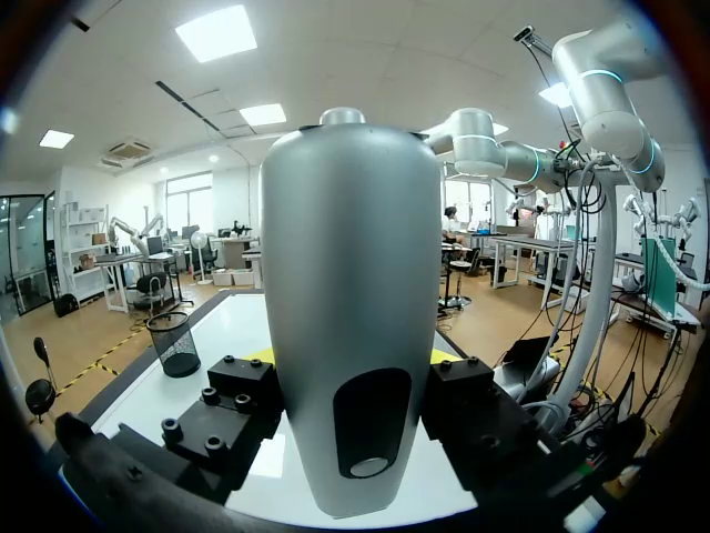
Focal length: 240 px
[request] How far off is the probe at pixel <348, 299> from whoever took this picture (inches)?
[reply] Roughly 2.3 inches from the viewpoint.
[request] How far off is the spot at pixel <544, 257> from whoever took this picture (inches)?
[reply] Roughly 109.6 inches from the viewpoint.
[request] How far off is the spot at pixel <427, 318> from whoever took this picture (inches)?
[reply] Roughly 2.7 inches from the viewpoint.
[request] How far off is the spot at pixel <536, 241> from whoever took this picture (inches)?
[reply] Roughly 97.7 inches from the viewpoint.
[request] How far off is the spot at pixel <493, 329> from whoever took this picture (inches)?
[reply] Roughly 73.7 inches from the viewpoint.
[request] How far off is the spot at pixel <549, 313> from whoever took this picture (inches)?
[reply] Roughly 75.7 inches from the viewpoint.
